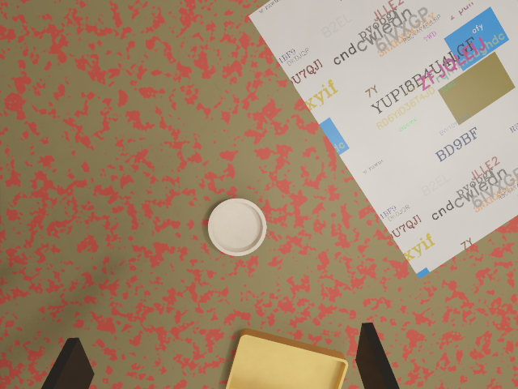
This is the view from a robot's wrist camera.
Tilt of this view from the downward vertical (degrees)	6°
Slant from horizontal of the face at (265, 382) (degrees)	0°
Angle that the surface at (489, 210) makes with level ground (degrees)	0°
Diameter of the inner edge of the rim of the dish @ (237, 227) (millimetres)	48 millimetres
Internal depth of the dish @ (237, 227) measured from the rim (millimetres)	8 millimetres
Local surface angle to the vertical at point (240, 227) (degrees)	90°
